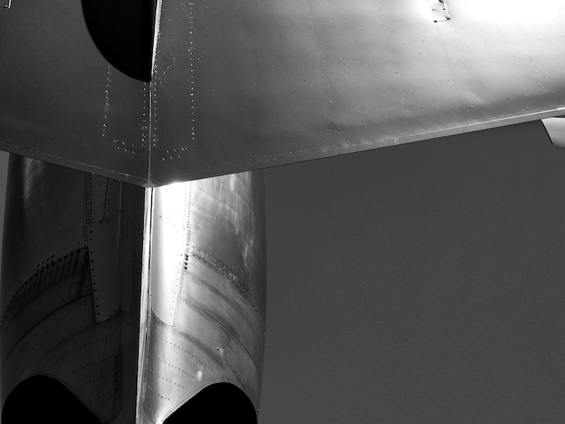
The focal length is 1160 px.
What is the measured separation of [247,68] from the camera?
7.21m

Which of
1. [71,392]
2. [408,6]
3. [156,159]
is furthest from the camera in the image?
[71,392]

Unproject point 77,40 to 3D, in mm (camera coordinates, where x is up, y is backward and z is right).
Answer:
(1073, -7141, -1278)

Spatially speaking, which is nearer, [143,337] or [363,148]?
[363,148]

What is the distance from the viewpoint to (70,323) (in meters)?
9.73

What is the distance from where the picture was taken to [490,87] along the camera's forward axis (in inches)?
300

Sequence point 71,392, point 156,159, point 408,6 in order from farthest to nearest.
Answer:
1. point 71,392
2. point 408,6
3. point 156,159

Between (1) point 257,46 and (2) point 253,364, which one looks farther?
(2) point 253,364

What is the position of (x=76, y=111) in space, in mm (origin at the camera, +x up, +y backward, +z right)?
(581, -6686, -1198)

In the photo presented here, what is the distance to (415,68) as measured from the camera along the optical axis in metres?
7.58

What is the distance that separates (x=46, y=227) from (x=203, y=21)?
3.83 meters

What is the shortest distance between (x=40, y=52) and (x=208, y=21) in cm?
112

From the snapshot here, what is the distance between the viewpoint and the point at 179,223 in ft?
33.4

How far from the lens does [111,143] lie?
6465 mm

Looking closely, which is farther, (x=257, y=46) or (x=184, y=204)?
(x=184, y=204)

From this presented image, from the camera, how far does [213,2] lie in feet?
24.8

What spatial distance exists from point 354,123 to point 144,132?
53.6 inches

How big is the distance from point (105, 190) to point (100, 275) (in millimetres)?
873

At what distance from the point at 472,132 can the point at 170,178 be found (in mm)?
2052

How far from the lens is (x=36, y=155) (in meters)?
6.43

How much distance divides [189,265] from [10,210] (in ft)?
7.58

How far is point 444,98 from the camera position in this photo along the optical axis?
746 cm

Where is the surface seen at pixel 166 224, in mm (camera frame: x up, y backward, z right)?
(-109, -10075, -1003)
